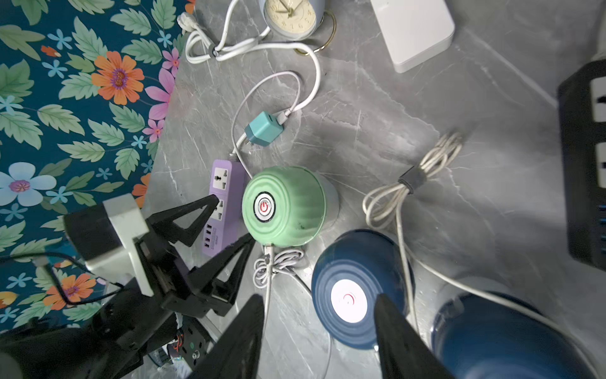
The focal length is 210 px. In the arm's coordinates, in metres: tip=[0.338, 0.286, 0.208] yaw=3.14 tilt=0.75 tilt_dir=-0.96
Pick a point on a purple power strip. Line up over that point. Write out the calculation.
Purple power strip: pixel (228, 179)
Where the gripper would land: (362, 266)
Offset right in the image ≈ -0.251 m
Offset up in the image ≈ 0.093 m
Image right, in the arm's axes = (cos(yaw), sin(yaw)) = (cos(3.14), sin(3.14)) = (-1.000, 0.002)
Image up, in the arm's axes = (-sin(yaw), cos(yaw)) = (-0.002, -1.000)
Move = offset right * image right + offset up * image up = -0.251 * (-1.000, 0.002) + 0.093 * (-0.002, -1.000) = (0.251, -0.094) m
Target = tip + move = (0.338, 0.286) + (0.251, -0.094) = (0.589, 0.192) m
Length of the move = sqrt(0.251^2 + (-0.094)^2) = 0.268 m
Already lined up (within 0.02 m)? 0.268 >= 0.02, so no
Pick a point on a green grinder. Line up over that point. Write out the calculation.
Green grinder: pixel (291, 199)
Where the gripper would land: (362, 266)
Offset right in the image ≈ -0.069 m
Offset up in the image ≈ 0.051 m
Image right, in the arm's axes = (cos(yaw), sin(yaw)) = (cos(3.14), sin(3.14)) = (-1.000, 0.002)
Image up, in the arm's axes = (-sin(yaw), cos(yaw)) = (-0.002, -1.000)
Move = offset right * image right + offset up * image up = -0.069 * (-1.000, 0.002) + 0.051 * (-0.002, -1.000) = (0.069, -0.051) m
Target = tip + move = (0.338, 0.286) + (0.069, -0.051) = (0.407, 0.235) m
Length of the move = sqrt(0.069^2 + (-0.051)^2) = 0.086 m
Already lined up (within 0.02 m)? 0.086 >= 0.02, so no
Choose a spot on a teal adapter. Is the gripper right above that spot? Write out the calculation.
Teal adapter: pixel (264, 129)
Where the gripper would land: (362, 266)
Offset right in the image ≈ -0.165 m
Offset up in the image ≈ 0.156 m
Image right, in the arm's axes = (cos(yaw), sin(yaw)) = (cos(3.14), sin(3.14)) = (-1.000, 0.002)
Image up, in the arm's axes = (-sin(yaw), cos(yaw)) = (-0.002, -1.000)
Move = offset right * image right + offset up * image up = -0.165 * (-1.000, 0.002) + 0.156 * (-0.002, -1.000) = (0.165, -0.156) m
Target = tip + move = (0.338, 0.286) + (0.165, -0.156) = (0.503, 0.130) m
Length of the move = sqrt(0.165^2 + (-0.156)^2) = 0.227 m
Lined up (within 0.02 m)? 0.227 >= 0.02, so no
